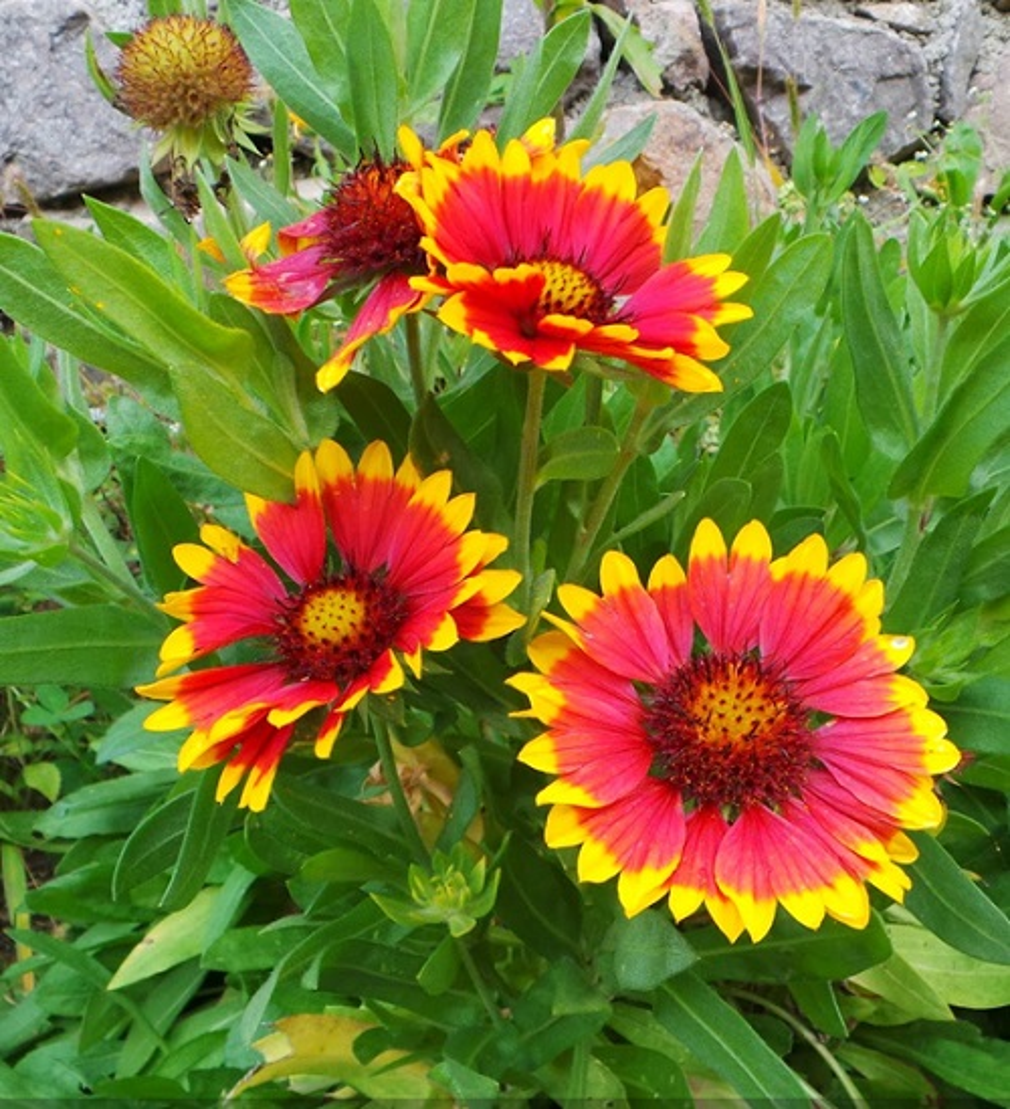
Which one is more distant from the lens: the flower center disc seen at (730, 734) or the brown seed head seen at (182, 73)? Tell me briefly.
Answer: The brown seed head is the farther one.
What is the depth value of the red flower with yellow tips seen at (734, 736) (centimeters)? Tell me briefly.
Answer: The camera is 31.9 cm from the red flower with yellow tips seen at (734, 736).
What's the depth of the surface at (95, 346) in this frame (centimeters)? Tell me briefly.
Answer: Roughly 31.6 cm.
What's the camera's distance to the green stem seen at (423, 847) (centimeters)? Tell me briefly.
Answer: Its depth is about 35.5 cm.
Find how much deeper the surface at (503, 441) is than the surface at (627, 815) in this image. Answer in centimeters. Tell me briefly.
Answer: It's 4.9 cm deeper.
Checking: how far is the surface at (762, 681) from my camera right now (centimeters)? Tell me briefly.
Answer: Its depth is about 32.4 cm.
